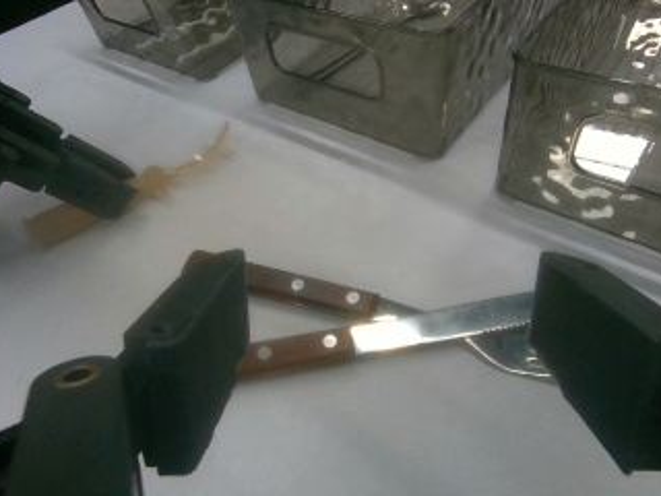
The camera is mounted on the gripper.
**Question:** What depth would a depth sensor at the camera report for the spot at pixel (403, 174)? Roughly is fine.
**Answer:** 26 centimeters

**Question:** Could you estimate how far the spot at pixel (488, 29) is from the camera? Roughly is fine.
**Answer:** 24 centimeters

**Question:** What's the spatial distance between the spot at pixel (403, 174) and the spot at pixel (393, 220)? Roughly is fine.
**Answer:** 4 centimeters

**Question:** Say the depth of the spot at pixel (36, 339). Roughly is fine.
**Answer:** 22 centimeters

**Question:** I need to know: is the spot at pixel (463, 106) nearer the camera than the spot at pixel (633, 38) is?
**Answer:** Yep

